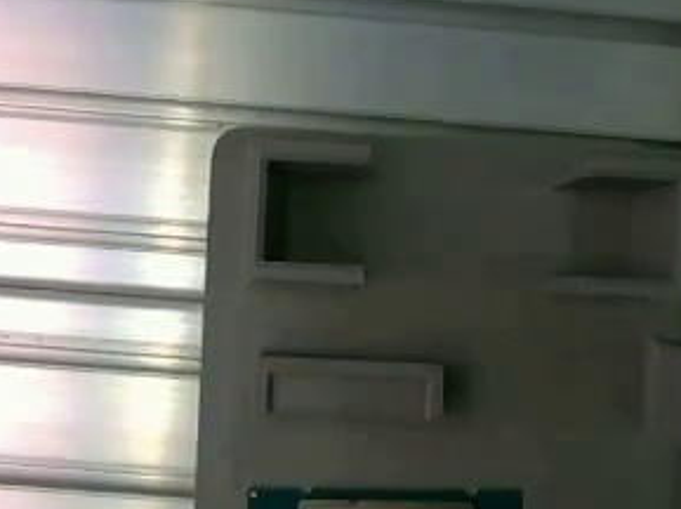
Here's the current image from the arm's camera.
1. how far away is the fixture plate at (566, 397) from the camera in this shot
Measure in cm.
Maybe 29.7 centimeters.
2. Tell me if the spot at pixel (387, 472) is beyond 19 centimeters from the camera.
yes
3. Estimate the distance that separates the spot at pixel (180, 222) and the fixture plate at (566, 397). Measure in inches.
About 5.3 inches, straight-line.
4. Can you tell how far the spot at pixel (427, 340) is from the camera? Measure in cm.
About 29.5 centimeters from the camera.
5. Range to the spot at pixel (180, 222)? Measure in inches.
11.8 inches.
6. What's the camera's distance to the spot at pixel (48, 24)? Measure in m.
The depth is 0.299 meters.
